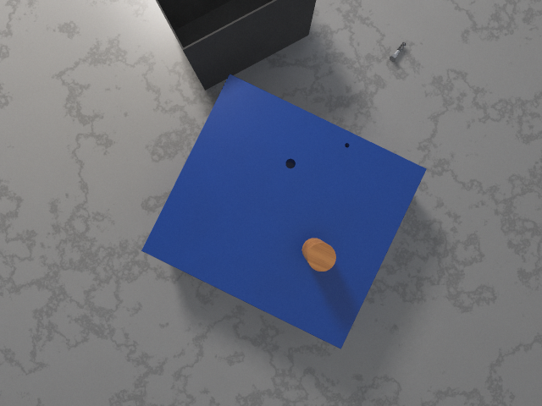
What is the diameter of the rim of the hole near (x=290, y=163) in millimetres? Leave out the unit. 10
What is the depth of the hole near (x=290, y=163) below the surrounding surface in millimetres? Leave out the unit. 16
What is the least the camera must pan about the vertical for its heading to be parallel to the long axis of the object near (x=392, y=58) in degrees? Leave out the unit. 39
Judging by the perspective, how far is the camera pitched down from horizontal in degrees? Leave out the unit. 89
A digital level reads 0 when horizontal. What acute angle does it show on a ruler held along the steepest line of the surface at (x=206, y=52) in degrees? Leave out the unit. 90
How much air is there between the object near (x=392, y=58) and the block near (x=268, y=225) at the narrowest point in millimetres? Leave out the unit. 119
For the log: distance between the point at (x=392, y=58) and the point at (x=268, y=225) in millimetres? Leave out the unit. 247
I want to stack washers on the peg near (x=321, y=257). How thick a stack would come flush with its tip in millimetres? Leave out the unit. 36
